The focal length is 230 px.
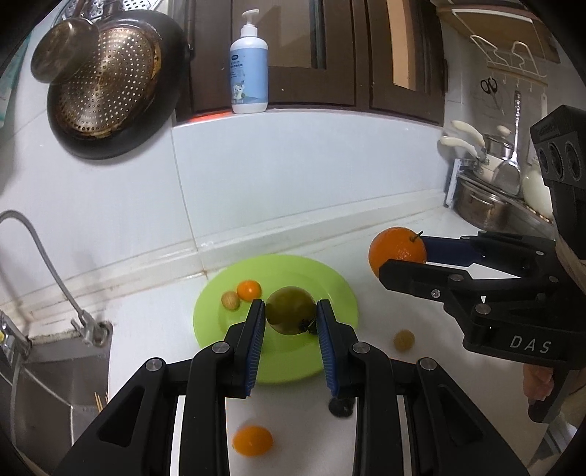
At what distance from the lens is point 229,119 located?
0.28m

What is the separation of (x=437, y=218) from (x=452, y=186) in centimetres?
13.1

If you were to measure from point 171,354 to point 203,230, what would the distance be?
20.2cm

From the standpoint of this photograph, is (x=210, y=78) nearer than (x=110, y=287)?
Yes

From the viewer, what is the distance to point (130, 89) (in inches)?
6.45

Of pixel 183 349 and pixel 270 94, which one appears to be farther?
pixel 270 94

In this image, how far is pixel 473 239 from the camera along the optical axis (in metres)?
0.12

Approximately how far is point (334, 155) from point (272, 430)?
418 mm

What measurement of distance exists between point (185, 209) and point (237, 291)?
15.2 cm

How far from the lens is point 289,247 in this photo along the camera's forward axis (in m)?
0.42

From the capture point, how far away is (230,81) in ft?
0.88

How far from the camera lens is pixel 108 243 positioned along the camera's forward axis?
0.28 metres

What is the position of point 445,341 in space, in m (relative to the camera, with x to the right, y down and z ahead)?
(0.212, 0.128, 0.234)

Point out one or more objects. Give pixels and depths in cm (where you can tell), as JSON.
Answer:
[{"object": "olive-green round fruit", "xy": [289, 309], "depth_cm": 11.3}, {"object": "small tan fruit", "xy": [230, 300], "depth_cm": 29.0}, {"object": "soap bottle", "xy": [249, 65], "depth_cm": 24.5}, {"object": "lime-green plate", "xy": [337, 286], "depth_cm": 31.7}, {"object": "small orange fruit", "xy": [252, 441]}]

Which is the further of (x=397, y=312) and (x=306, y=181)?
(x=306, y=181)

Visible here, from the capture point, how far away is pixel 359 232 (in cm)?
47.1

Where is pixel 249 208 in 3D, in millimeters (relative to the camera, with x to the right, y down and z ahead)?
(-68, -66, 369)

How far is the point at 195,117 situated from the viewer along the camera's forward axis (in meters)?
0.29
